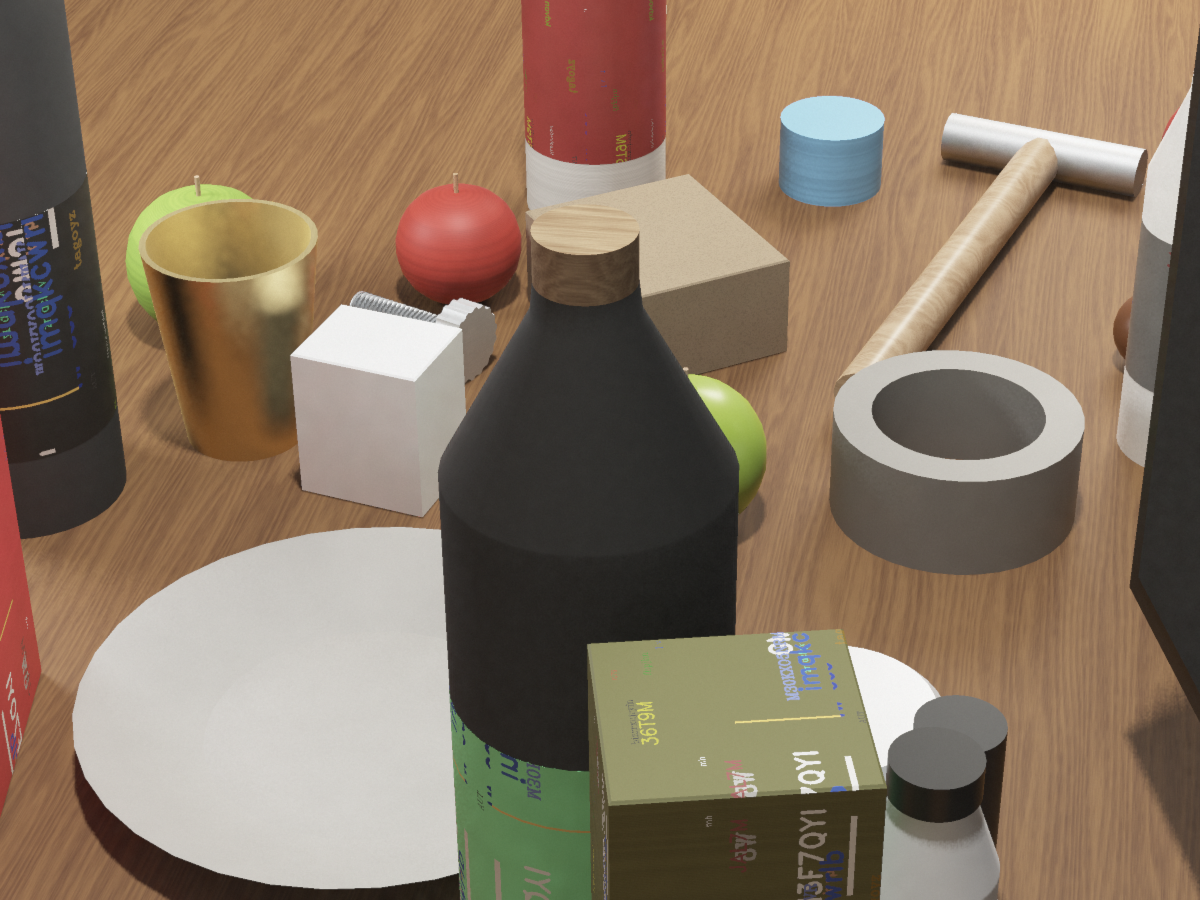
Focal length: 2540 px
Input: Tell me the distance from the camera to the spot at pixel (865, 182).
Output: ~139 centimeters
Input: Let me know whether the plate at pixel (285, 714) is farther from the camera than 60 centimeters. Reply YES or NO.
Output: YES
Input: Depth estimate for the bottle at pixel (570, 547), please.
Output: ~71 centimeters
